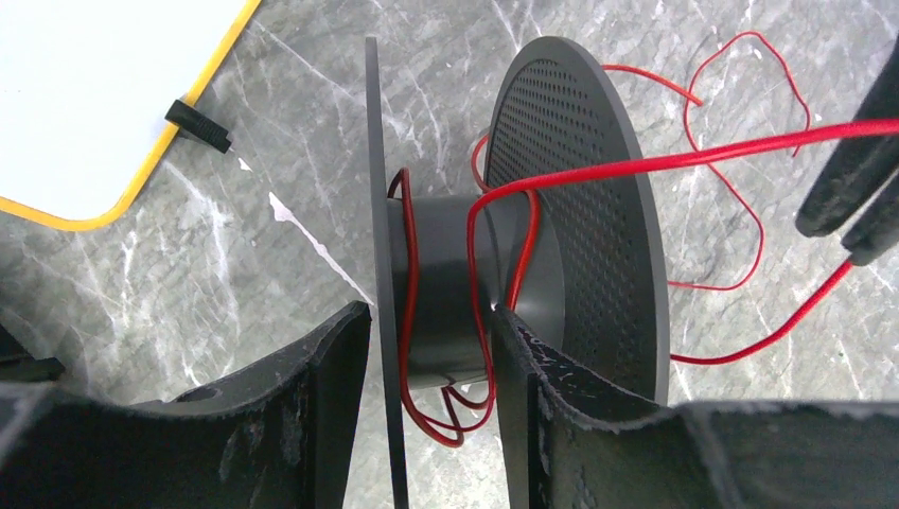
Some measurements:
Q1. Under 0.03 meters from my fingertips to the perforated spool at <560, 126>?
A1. no

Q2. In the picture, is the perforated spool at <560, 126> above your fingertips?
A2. yes

